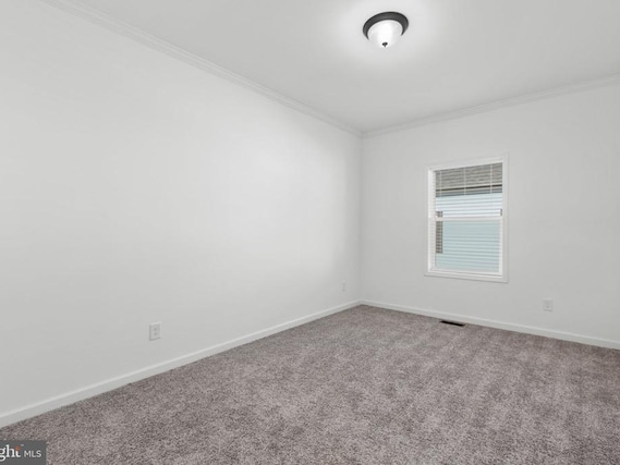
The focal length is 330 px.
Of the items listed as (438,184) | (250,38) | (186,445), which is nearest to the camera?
(186,445)

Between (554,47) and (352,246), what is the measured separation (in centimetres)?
316

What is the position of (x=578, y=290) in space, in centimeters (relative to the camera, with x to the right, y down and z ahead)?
(275, 59, 335)

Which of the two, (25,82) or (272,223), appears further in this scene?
(272,223)

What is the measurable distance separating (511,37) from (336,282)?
3277 mm

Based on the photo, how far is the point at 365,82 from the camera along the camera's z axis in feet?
11.2

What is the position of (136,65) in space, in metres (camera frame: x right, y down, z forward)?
(-1.32, -1.27, 2.59)

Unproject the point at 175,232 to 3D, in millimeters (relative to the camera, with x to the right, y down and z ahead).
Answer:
(-1119, 0, 2831)

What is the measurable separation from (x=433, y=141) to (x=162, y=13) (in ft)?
11.0

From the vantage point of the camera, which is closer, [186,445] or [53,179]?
[186,445]

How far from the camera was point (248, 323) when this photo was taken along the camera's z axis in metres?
3.45

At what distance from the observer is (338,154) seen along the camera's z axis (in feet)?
15.3

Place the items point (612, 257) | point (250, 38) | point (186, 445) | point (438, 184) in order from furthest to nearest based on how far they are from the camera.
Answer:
point (438, 184), point (612, 257), point (250, 38), point (186, 445)

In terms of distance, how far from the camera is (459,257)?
428cm

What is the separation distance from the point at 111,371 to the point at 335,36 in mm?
3025

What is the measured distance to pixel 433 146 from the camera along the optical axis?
4.38 metres

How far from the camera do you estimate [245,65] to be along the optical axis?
3.11 m

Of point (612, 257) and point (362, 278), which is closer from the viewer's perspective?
point (612, 257)

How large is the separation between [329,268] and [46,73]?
3405mm

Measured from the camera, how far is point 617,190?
10.3 ft

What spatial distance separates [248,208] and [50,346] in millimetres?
1898

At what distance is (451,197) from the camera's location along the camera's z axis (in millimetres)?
4354

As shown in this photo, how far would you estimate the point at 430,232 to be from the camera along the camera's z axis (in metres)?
4.46
